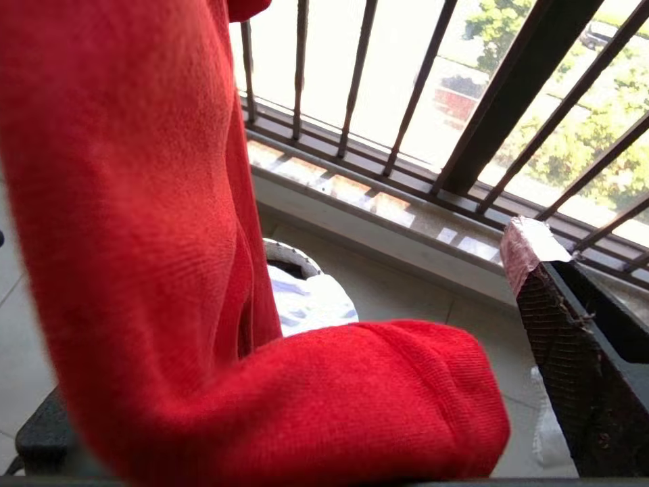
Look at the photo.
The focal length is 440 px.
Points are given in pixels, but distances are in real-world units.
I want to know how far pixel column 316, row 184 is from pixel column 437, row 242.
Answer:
0.334 m
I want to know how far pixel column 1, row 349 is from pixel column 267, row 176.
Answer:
0.861 m
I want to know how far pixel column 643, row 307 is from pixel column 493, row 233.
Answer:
0.396 m
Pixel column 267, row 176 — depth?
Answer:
1.154 m
